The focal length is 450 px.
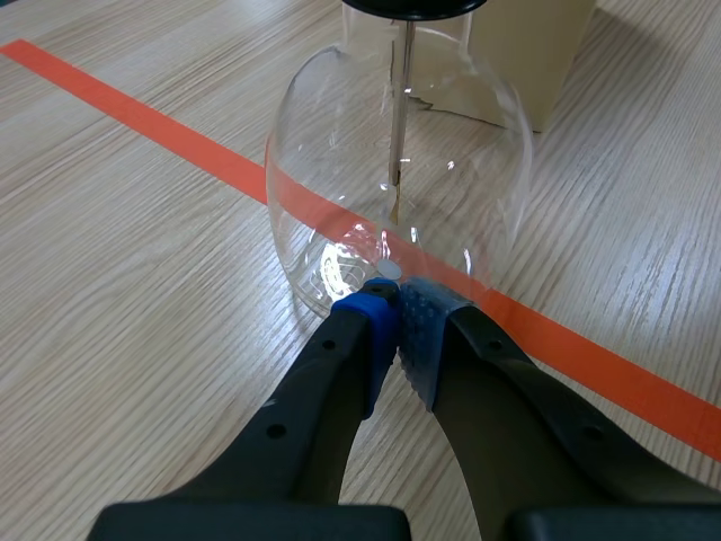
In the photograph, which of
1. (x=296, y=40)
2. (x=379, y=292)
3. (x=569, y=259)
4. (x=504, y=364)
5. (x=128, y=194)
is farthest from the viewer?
(x=296, y=40)

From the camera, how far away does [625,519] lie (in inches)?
1.71

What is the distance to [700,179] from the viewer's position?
0.23 m

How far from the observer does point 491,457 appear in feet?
0.28

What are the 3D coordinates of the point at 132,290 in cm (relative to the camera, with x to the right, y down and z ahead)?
(-10.4, 0.5, 19.7)

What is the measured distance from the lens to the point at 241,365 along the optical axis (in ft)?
0.58

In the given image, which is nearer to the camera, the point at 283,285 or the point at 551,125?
the point at 283,285

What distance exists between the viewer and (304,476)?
0.198 feet

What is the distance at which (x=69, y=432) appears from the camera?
162mm

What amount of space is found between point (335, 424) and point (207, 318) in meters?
0.12

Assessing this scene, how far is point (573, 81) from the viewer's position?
278mm

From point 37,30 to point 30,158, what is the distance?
15.7 centimetres

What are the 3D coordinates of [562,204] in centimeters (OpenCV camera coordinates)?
(9.9, -3.8, 22.0)

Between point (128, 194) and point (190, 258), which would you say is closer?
point (190, 258)

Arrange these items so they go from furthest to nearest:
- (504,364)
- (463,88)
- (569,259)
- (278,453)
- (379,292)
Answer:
(463,88), (569,259), (379,292), (504,364), (278,453)

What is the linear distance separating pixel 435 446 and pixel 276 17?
1.072ft

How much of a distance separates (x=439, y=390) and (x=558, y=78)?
19.5 centimetres

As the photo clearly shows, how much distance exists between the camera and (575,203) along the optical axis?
22.0 cm

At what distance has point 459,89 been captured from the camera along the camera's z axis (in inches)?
9.96

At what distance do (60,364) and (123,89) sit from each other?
0.640ft

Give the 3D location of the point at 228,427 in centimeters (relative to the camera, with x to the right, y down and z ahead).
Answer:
(-5.0, 5.4, 16.2)

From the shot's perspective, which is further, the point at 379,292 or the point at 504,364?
the point at 379,292

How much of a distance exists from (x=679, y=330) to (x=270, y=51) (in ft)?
0.96
